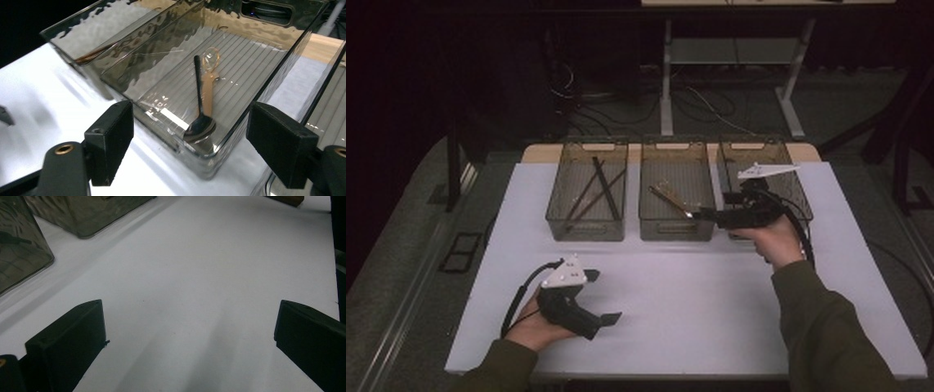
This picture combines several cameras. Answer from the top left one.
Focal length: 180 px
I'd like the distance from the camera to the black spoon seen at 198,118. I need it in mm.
About 232 mm
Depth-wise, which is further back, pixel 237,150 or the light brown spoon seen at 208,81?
The light brown spoon seen at 208,81
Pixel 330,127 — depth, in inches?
About 7.9 in
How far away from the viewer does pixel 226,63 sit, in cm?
About 28.8 cm
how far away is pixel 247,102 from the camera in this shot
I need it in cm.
About 23.6 cm
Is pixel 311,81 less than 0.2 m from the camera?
No
